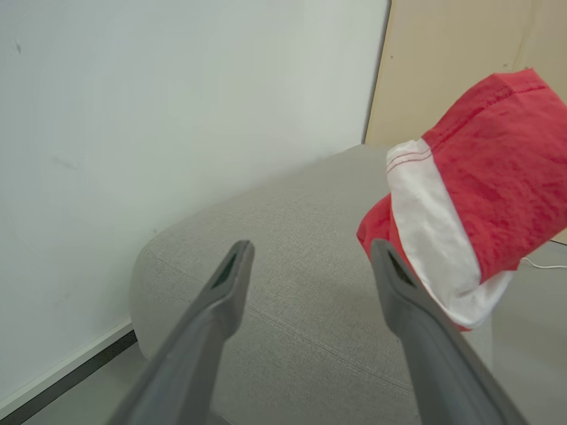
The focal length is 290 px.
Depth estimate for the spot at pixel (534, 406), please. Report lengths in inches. Approximately 22.1 in.
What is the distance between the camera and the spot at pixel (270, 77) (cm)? Approximately 82.5 cm.
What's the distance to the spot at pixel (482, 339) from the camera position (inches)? Estimated at 13.4 in.
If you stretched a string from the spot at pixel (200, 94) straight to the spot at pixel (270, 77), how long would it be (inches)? Looks like 10.1 in.
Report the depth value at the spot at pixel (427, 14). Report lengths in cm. Somewhere near 115.0 cm.
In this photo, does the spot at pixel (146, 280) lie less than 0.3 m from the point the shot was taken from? No.
